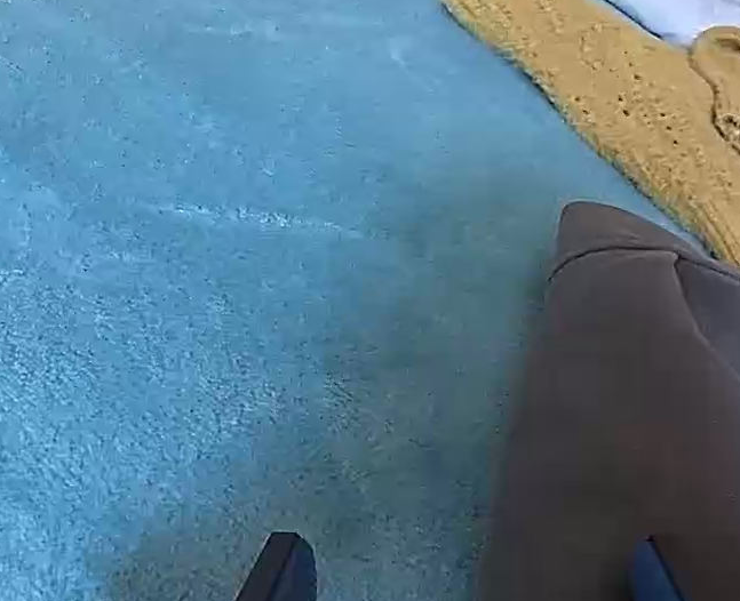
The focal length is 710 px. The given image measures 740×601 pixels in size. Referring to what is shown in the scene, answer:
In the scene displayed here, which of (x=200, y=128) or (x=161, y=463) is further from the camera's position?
(x=200, y=128)

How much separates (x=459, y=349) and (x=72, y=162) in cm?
12.0

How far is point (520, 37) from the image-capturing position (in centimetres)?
34.6

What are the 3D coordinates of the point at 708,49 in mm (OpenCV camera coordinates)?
(248, -197, 464)

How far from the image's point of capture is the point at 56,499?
0.392 ft

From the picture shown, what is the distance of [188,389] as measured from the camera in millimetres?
148

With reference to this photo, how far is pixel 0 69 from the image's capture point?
0.642ft

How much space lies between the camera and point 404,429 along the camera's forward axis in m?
0.165

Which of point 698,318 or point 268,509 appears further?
point 698,318

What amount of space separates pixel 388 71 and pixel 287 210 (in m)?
0.120

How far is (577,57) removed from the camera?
34.1 cm

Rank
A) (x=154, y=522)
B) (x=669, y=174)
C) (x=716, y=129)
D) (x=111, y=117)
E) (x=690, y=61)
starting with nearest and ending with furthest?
(x=154, y=522) → (x=111, y=117) → (x=669, y=174) → (x=716, y=129) → (x=690, y=61)

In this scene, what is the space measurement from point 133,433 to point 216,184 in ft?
0.283

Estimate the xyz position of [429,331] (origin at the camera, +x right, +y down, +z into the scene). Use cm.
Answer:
(1.6, 0.9, 19.1)

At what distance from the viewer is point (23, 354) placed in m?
0.137

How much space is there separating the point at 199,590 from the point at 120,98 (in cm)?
15.4

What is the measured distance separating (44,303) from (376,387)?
0.082 metres

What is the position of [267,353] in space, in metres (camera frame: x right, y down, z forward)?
(-0.024, 0.012, 0.164)

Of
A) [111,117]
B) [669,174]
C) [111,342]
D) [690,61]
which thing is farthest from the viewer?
[690,61]

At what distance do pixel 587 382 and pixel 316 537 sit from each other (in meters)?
0.067

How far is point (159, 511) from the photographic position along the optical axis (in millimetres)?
127

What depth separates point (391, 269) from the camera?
0.203 m

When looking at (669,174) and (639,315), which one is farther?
(669,174)
